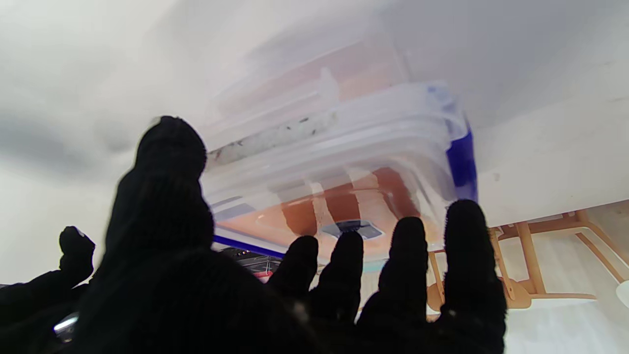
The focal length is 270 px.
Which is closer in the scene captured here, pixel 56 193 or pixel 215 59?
pixel 215 59

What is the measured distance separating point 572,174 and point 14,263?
782 mm

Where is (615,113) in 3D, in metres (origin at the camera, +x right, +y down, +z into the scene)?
(0.231, -0.047, 0.201)

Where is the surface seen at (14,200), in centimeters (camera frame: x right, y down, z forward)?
(-29.1, 2.5, 25.4)

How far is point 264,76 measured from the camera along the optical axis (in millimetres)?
154

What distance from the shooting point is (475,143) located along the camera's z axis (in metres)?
0.224

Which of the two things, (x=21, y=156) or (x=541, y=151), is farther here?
(x=541, y=151)

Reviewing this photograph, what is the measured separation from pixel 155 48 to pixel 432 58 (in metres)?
0.148

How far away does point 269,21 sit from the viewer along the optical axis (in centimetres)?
12.7

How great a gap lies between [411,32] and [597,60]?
125 millimetres

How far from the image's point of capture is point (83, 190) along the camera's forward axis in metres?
0.245

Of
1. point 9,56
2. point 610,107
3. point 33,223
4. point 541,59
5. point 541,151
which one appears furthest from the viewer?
point 33,223

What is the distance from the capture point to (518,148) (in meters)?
0.235

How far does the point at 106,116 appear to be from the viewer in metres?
0.171

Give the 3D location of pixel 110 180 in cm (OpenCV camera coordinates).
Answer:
(-18.1, 0.5, 23.5)

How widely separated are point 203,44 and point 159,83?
40mm

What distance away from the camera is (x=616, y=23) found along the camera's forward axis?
13.8 centimetres

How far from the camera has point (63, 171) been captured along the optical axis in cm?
21.9

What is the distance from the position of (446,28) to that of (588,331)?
0.567 metres

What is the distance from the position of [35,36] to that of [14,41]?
0.012 meters

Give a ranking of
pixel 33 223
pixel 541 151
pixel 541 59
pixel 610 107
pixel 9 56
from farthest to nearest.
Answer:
pixel 33 223, pixel 541 151, pixel 610 107, pixel 541 59, pixel 9 56

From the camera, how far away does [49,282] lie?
0.203 m

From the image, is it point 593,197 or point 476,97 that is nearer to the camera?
point 476,97
